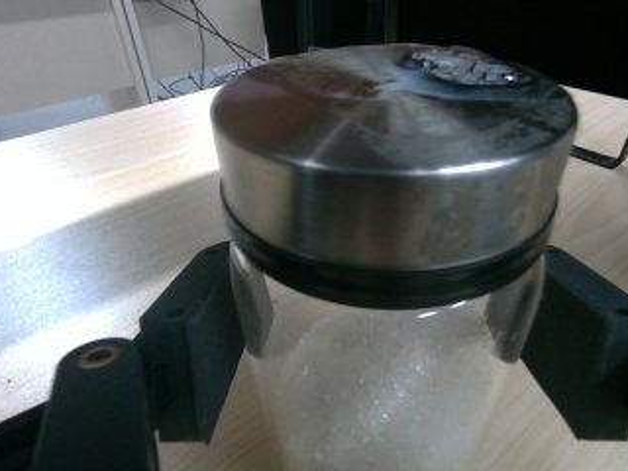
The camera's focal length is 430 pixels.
From the viewpoint of this photo, the steel lid at (393, 148) is 6 cm away.
Along the camera's viewing axis, the surface at (585, 322) is 7 cm out.
The z-distance from the camera to the surface at (471, 344) is 7 cm.
The distance from the camera to the surface at (265, 112) comes out to 7 cm.
The distance between the lens and the surface at (424, 285) is 6 cm.
Depth-wise, of the surface at (226, 42) and the surface at (568, 307), the nearer is the surface at (568, 307).
The steel lid at (393, 148) lies at a distance from the surface at (424, 285) of about 2 cm.
The distance from the camera to the surface at (399, 297) is 6 cm.
